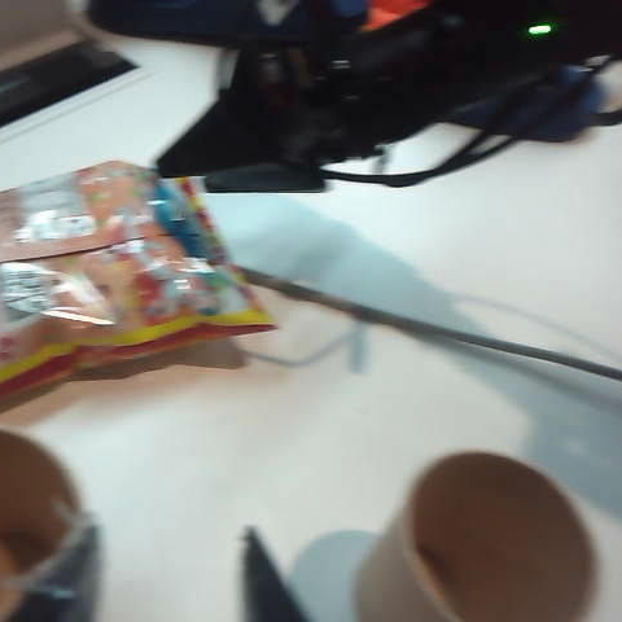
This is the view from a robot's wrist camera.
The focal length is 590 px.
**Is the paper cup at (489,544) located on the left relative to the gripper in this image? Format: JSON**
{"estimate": false}

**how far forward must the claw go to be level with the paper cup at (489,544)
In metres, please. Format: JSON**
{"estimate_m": 0.118}

